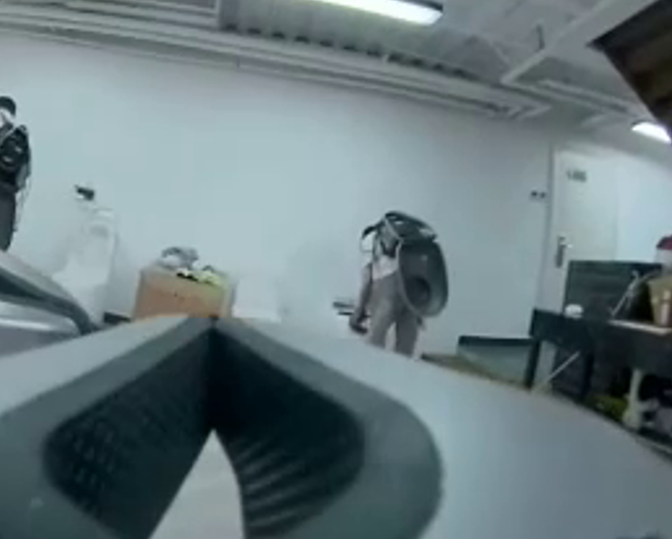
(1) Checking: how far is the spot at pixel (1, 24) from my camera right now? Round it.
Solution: 2.3 metres.
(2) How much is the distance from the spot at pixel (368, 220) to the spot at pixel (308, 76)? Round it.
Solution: 1.4 metres.
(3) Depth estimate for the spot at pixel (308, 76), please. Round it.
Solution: 3.2 metres.
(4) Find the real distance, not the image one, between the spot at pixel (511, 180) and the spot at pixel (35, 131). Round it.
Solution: 4.6 metres.
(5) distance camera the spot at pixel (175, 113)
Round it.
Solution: 3.0 metres.
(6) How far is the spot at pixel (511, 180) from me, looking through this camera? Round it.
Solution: 3.9 metres.
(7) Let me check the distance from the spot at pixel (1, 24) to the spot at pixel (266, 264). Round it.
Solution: 3.5 metres.
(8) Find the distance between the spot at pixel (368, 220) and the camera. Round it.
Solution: 3.6 metres.
